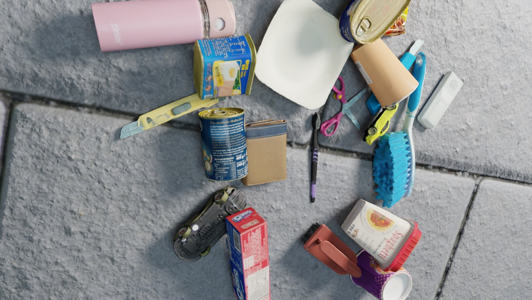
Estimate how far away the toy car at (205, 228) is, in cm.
68.3
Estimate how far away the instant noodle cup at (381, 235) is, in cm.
78.7
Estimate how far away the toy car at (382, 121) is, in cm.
75.9
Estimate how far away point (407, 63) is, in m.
0.76
